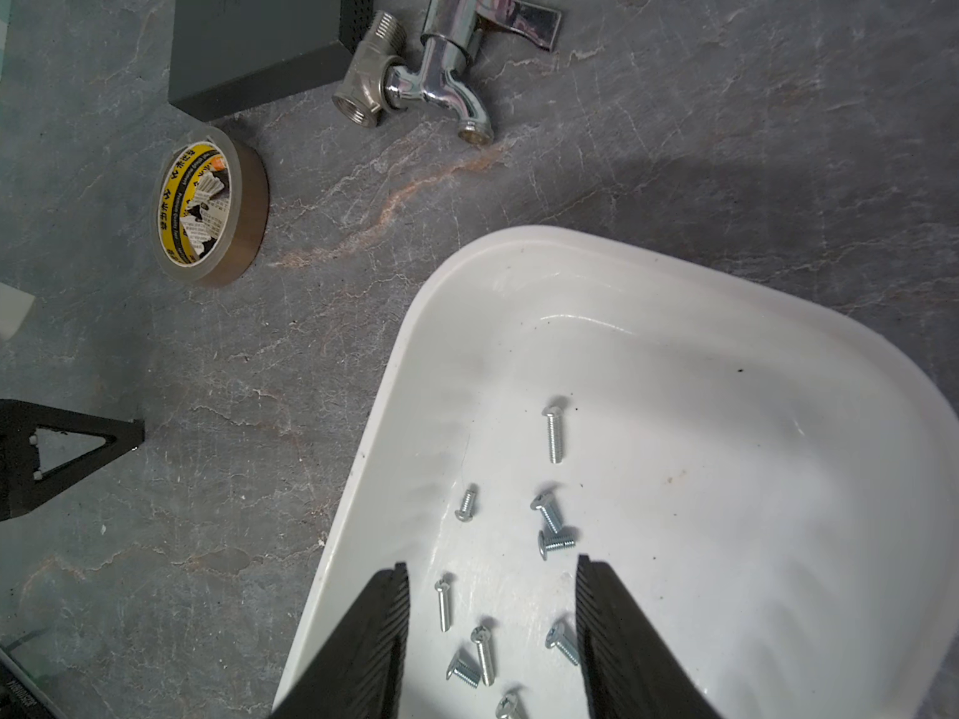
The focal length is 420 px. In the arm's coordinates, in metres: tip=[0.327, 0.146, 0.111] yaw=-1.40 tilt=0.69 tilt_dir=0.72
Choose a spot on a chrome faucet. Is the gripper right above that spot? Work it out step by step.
Chrome faucet: at (382, 84)
Spot straight below the gripper: (582, 509)
Error right in the picture: about -0.098 m
Error up in the picture: about 0.201 m
Picture right, in the arm's axes = (cos(yaw), sin(yaw)) = (cos(-1.40), sin(-1.40)) = (0.170, -0.985)
Picture up, in the arm's axes = (-sin(yaw), cos(yaw)) = (0.985, 0.170)
Move = error right * picture right + error up * picture up = -0.098 * (0.170, -0.985) + 0.201 * (0.985, 0.170) = (0.181, 0.131) m
Target = tip + move = (0.327, 0.146) + (0.181, 0.131) = (0.508, 0.277) m
Length of the move = sqrt(0.181^2 + 0.131^2) = 0.223 m
Lined up (within 0.02 m)? 0.223 >= 0.02, so no
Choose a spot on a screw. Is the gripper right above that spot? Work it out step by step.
Screw: at (507, 710)
Spot straight below the gripper: (582, 509)
Error right in the picture: about -0.036 m
Error up in the picture: about -0.087 m
Picture right, in the arm's axes = (cos(yaw), sin(yaw)) = (cos(-1.40), sin(-1.40)) = (0.170, -0.985)
Picture up, in the arm's axes = (-sin(yaw), cos(yaw)) = (0.985, 0.170)
Move = error right * picture right + error up * picture up = -0.036 * (0.170, -0.985) + (-0.087) * (0.985, 0.170) = (-0.092, 0.021) m
Target = tip + move = (0.327, 0.146) + (-0.092, 0.021) = (0.235, 0.167) m
Length of the move = sqrt((-0.092)^2 + 0.021^2) = 0.094 m
Lined up (within 0.02 m)? 0.094 >= 0.02, so no
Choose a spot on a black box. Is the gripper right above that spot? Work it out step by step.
Black box: at (253, 50)
Spot straight below the gripper: (582, 509)
Error right in the picture: about -0.199 m
Error up in the picture: about 0.250 m
Picture right, in the arm's axes = (cos(yaw), sin(yaw)) = (cos(-1.40), sin(-1.40)) = (0.170, -0.985)
Picture up, in the arm's axes = (-sin(yaw), cos(yaw)) = (0.985, 0.170)
Move = error right * picture right + error up * picture up = -0.199 * (0.170, -0.985) + 0.250 * (0.985, 0.170) = (0.212, 0.239) m
Target = tip + move = (0.327, 0.146) + (0.212, 0.239) = (0.539, 0.385) m
Length of the move = sqrt(0.212^2 + 0.239^2) = 0.319 m
Lined up (within 0.02 m)? 0.319 >= 0.02, so no
